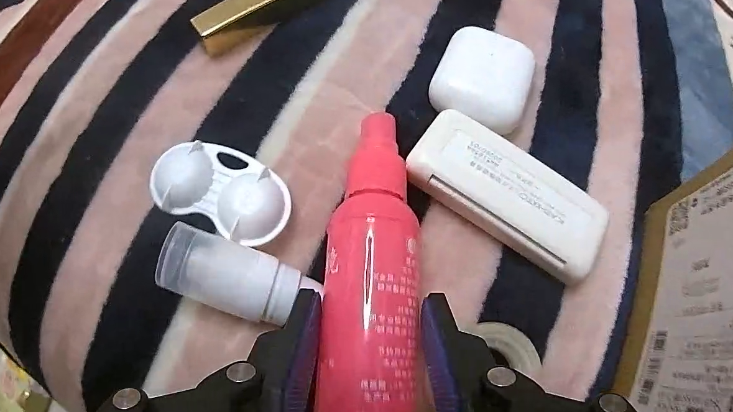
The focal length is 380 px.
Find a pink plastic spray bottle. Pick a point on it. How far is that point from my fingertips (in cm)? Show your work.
Where the fingertips would meet: at (368, 311), depth ≈ 12.9 cm
Pink plastic spray bottle: at (364, 400), depth ≈ 9.8 cm
Forward = object depth - fingertip depth = 9.8 - 12.9 = -3.1 cm
Right of the fingertips ≈ -0.1 cm
Down from the fingertips ≈ 1.8 cm
Straight-line distance = √(forward² + right² + down²) = √((-3.1)² + (-0.1)² + 1.8²) = 3.6 cm
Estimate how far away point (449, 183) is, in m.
0.14
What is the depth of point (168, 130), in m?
0.16
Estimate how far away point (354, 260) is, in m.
0.12
